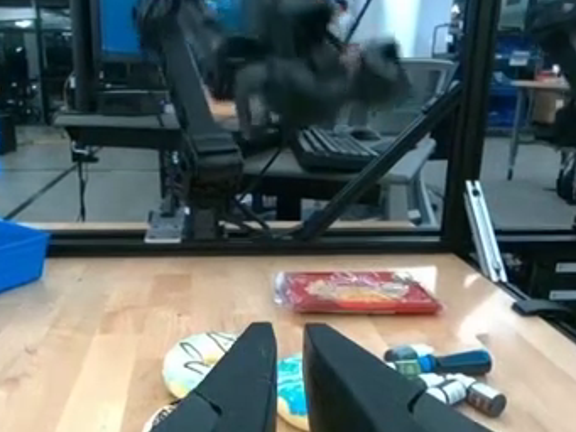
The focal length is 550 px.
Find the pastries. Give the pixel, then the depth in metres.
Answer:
[196, 356], 0.447 metres

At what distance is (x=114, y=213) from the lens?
3.510 metres

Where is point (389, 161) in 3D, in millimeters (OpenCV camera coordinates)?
(133, -72, 755)

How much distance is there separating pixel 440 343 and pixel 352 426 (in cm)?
48.0

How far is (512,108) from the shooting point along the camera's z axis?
17.549 feet

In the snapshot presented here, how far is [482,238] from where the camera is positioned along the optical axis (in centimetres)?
73.3

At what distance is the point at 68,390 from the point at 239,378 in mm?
394

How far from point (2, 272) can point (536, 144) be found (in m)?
5.540

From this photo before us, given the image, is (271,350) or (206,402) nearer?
(206,402)

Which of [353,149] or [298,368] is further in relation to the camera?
[353,149]

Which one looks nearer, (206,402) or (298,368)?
(206,402)

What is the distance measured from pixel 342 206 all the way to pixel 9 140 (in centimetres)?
507.9

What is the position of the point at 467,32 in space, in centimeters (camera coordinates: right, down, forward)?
(22.6, -23.3, 73.4)

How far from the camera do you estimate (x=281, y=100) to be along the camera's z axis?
50.7 cm

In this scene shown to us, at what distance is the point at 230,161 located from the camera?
2.426ft

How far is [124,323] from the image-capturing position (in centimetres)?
53.6

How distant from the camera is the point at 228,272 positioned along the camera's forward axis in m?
0.688

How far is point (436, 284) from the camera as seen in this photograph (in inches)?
26.49
